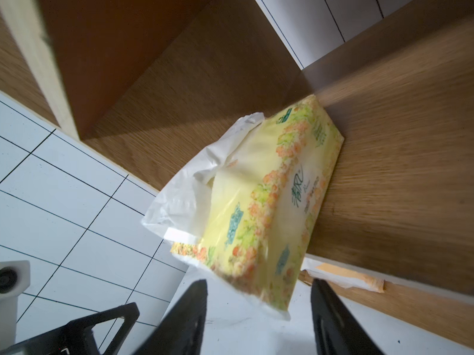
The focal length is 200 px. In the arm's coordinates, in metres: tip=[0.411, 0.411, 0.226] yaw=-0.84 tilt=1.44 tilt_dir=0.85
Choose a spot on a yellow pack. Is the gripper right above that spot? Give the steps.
Yellow pack: pixel (259, 199)
Spot straight below the gripper: (261, 291)
Offset right in the image ≈ 0.015 m
Offset up in the image ≈ 0.032 m
Image right, in the arm's axes = (cos(yaw), sin(yaw)) = (cos(-0.84), sin(-0.84)) = (0.667, -0.745)
Image up, in the arm's axes = (-sin(yaw), cos(yaw)) = (0.745, 0.667)
Move = offset right * image right + offset up * image up = 0.015 * (0.667, -0.745) + 0.032 * (0.745, 0.667) = (0.034, 0.010) m
Goal = tip + move = (0.411, 0.411) + (0.034, 0.010) = (0.445, 0.421) m
Length of the move = sqrt(0.034^2 + 0.010^2) = 0.035 m
Lined up (within 0.02 m)? 0.035 >= 0.02, so no
